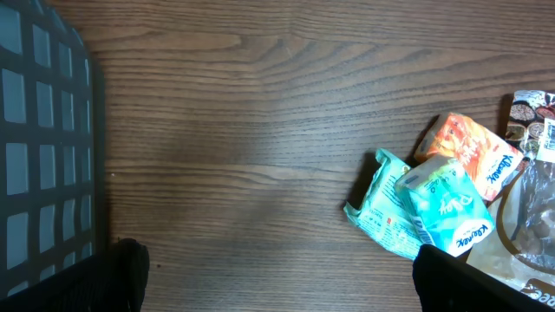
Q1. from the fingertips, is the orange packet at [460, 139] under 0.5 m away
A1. Yes

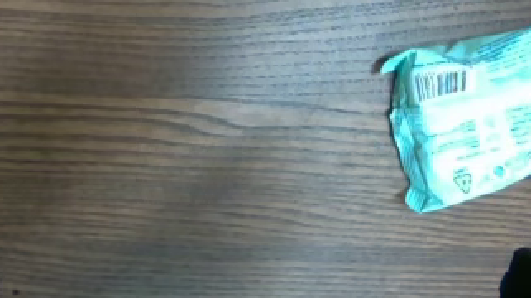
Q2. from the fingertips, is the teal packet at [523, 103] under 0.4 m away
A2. Yes

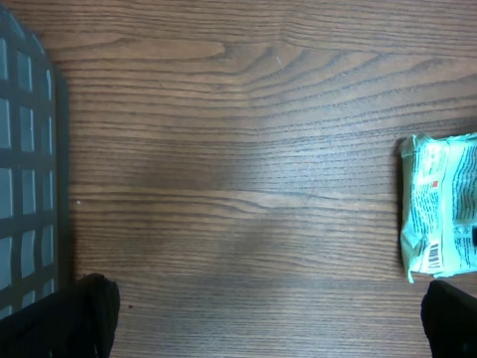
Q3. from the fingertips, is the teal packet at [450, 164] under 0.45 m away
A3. Yes

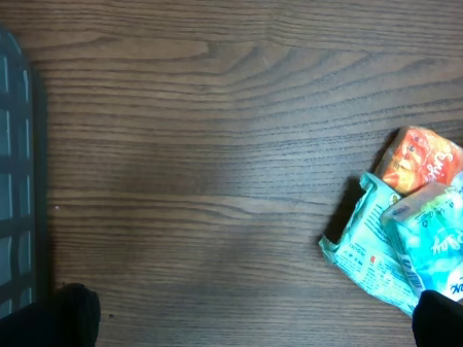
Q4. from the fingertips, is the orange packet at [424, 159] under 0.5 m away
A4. Yes

